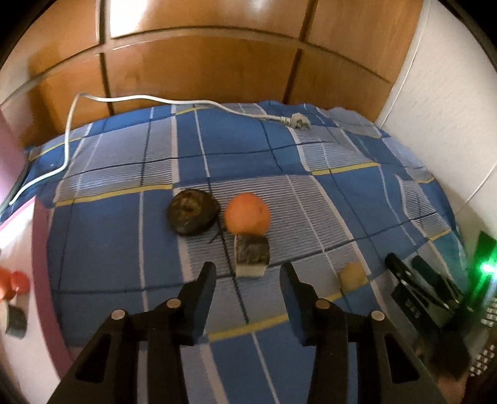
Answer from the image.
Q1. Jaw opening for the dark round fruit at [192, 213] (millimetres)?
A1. Around 47 millimetres across.

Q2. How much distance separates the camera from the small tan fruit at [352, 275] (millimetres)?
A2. Close to 146 millimetres.

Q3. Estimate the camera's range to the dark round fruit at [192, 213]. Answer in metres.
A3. Looks like 0.155 metres.

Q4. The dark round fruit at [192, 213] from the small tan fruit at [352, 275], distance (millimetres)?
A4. 150 millimetres

